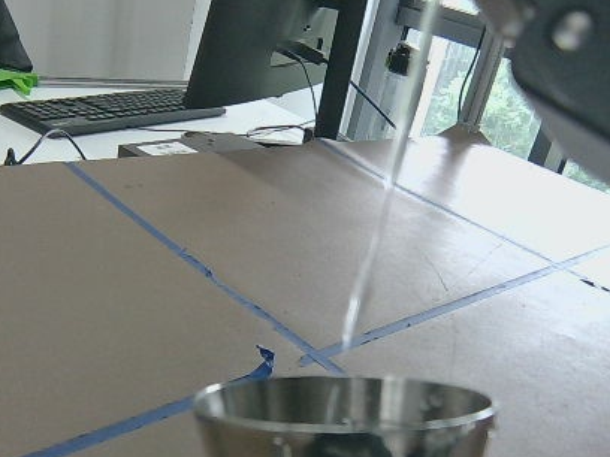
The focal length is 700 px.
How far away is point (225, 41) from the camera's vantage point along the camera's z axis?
924 mm

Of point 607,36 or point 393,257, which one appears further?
point 393,257

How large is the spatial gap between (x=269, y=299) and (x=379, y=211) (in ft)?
0.973

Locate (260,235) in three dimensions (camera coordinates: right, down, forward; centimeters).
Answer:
(-4.4, 0.7, 69.5)

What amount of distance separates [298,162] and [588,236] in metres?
0.393

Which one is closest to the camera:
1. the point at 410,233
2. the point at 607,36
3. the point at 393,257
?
the point at 607,36

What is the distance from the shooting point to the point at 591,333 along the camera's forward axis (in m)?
0.656

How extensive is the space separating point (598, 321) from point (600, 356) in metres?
0.075

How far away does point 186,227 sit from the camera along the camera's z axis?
669 millimetres

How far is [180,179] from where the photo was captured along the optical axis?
78.3 centimetres

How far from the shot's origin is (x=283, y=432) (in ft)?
0.568

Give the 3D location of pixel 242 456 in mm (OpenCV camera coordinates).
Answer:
(-16, 59, 176)

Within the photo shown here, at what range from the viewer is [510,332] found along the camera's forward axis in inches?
24.45

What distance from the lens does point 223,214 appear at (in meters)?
0.721

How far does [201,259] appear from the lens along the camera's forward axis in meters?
0.617

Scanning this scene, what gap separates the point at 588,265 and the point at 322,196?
1.061 ft

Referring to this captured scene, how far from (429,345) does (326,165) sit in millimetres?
438

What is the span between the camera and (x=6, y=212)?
61.4cm

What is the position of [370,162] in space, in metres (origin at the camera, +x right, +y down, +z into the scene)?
(0.093, -0.095, 1.017)

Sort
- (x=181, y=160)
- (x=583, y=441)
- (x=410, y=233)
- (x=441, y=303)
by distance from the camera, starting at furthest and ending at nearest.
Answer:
1. (x=181, y=160)
2. (x=410, y=233)
3. (x=441, y=303)
4. (x=583, y=441)

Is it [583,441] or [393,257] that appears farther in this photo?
[393,257]

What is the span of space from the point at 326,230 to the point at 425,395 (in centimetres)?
52.0

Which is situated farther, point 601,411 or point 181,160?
point 181,160
